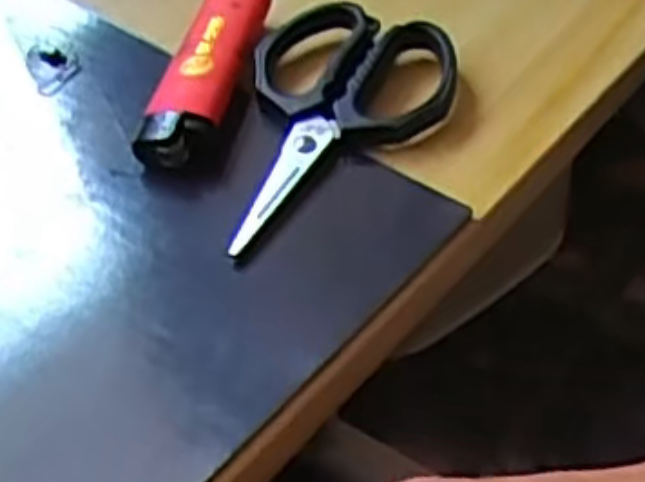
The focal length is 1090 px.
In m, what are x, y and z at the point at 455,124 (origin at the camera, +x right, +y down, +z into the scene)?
(0.039, -0.034, 0.319)

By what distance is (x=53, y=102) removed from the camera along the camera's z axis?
0.335m

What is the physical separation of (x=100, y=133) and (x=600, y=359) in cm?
105.5

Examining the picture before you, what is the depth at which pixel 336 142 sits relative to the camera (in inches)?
12.17

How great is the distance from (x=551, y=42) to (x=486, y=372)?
89.9cm

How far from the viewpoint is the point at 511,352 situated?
1.233 m

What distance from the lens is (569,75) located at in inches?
13.14

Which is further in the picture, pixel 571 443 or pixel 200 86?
pixel 571 443

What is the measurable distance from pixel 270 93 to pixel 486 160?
6.6 centimetres

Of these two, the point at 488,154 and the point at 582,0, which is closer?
the point at 488,154

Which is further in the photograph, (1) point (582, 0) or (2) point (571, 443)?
(2) point (571, 443)

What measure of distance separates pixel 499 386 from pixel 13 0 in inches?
36.21

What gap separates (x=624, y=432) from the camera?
119.9 centimetres

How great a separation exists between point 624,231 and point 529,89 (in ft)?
3.638

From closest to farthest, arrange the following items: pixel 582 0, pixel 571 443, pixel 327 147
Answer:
pixel 327 147, pixel 582 0, pixel 571 443

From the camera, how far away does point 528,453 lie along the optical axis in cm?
118.2

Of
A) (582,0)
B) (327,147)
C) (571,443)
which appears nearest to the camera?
(327,147)

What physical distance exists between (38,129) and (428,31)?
0.393 ft

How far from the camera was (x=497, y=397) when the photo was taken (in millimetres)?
1199

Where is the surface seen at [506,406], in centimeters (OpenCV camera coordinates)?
(20.2, 18.1, 119.9)

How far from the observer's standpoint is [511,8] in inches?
14.14

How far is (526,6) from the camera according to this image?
1.180ft

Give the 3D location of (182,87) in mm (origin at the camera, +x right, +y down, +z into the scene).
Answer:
(-41, -45, 322)
